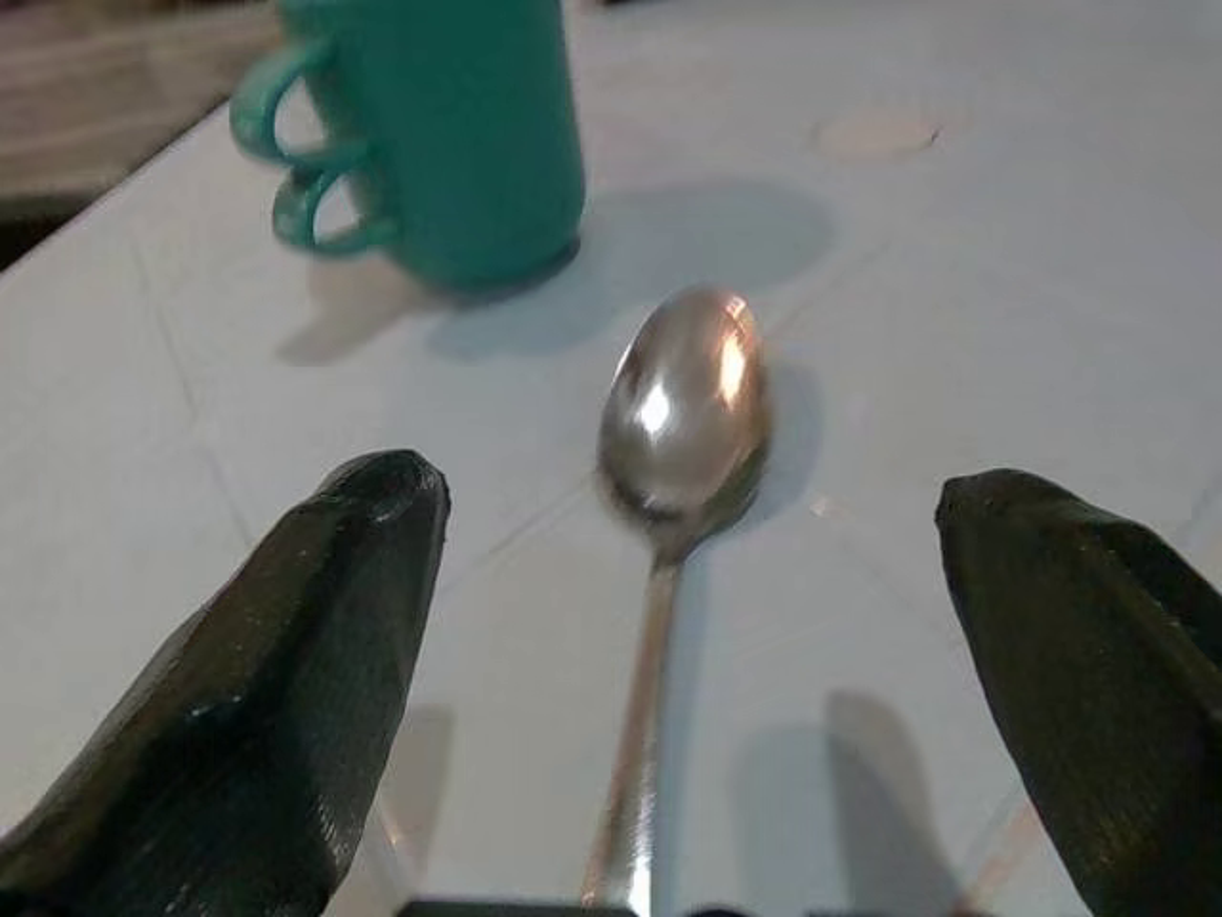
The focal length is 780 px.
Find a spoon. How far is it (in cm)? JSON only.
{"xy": [684, 430], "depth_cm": 16.9}
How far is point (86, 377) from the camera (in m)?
0.245
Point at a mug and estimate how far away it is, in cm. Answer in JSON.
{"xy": [443, 96], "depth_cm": 19.9}
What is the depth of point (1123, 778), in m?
0.068
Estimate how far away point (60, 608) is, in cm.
17.4
